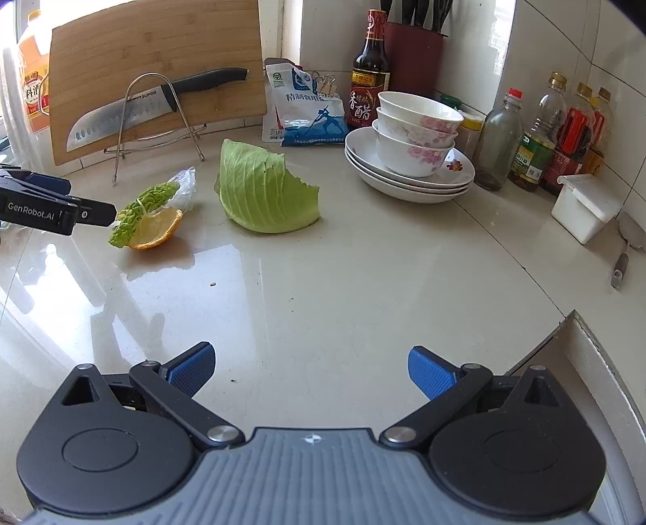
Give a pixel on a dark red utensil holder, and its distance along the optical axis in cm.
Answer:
[416, 52], 40.4 cm

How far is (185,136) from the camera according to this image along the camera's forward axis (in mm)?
470

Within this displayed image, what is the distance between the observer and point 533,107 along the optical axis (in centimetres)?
37.8

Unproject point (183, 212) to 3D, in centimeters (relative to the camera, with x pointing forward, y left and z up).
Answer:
(31.1, 14.5, 7.3)

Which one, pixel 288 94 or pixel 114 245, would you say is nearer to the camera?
pixel 114 245

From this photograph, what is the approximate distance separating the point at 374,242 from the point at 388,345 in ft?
0.39

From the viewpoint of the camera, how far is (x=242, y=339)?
0.716 ft

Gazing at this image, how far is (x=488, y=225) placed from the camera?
343mm

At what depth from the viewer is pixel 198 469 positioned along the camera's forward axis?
0.04 metres

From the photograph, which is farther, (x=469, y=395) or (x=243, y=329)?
(x=243, y=329)

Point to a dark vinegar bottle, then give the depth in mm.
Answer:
(368, 68), 407 mm

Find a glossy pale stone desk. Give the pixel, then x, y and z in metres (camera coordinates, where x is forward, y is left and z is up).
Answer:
(323, 282), at (0.260, -0.009, -0.004)

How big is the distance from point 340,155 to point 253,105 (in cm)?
15.9

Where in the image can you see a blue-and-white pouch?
(303, 108)

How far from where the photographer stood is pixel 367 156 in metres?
0.38

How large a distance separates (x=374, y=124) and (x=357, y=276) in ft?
0.69

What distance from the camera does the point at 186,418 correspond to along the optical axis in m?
0.06

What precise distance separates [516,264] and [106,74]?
2.022 ft

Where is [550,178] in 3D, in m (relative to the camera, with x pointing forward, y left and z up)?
(0.426, -0.463, 0.194)

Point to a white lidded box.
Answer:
(586, 205)

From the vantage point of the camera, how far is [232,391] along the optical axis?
190 mm

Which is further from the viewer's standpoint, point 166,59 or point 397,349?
point 166,59
